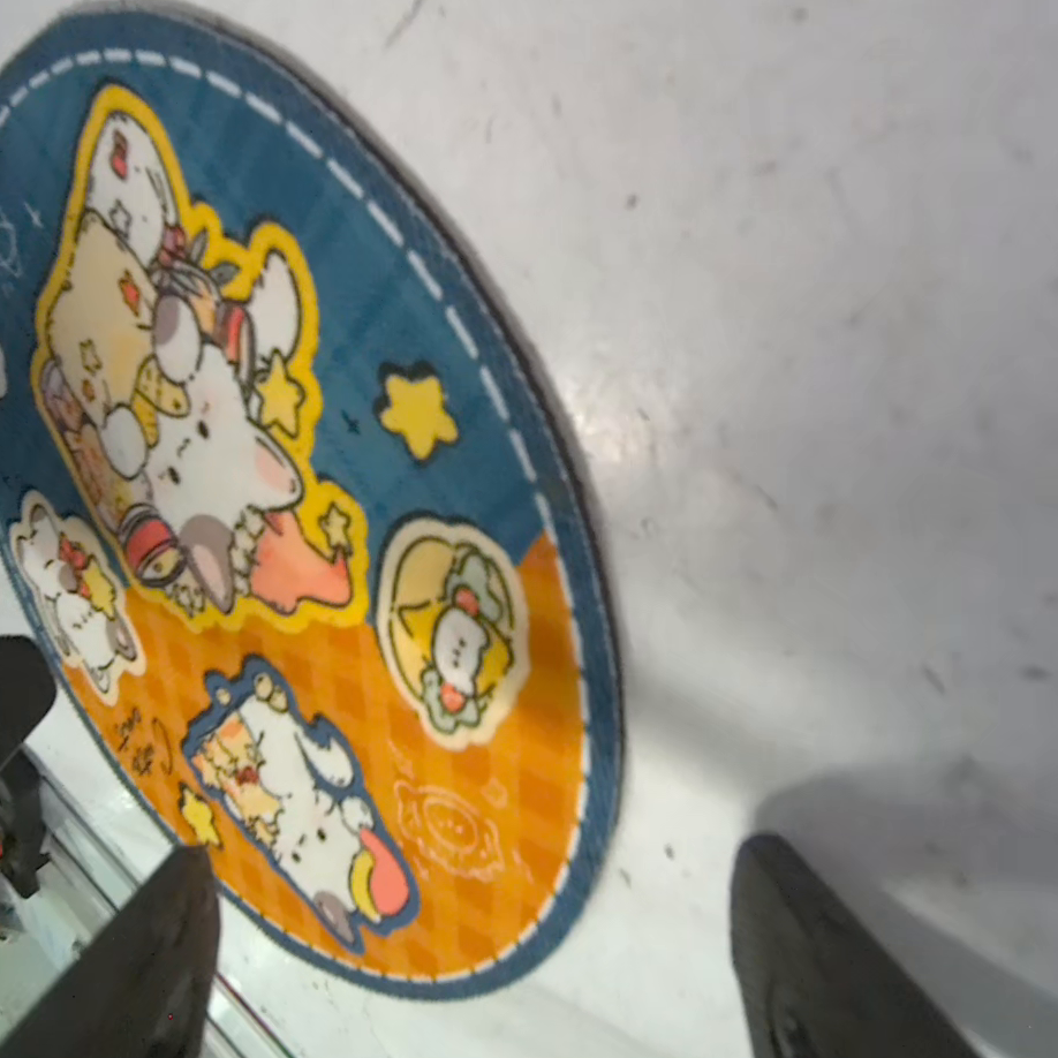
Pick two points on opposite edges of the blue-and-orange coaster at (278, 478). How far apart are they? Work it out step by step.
Real size ≈ 16.5 cm
Edges: (49, 27), (516, 977)
Size in the image = √((516 − 49)² + (977 − 27)²) = 1059 px
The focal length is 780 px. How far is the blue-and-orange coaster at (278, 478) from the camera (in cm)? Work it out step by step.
Distance from the camera = focal length × real size ÷ size in the image = 780 × 16.5 ÷ 1059 = 12.2 cm
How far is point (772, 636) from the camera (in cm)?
8.7
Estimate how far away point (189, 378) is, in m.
0.129
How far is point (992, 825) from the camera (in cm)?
7.9
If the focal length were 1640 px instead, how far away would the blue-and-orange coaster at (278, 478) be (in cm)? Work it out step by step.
Distance from the camera = focal length × real size ÷ size in the image = 1640 × 16.5 ÷ 1059 = 25.6 cm
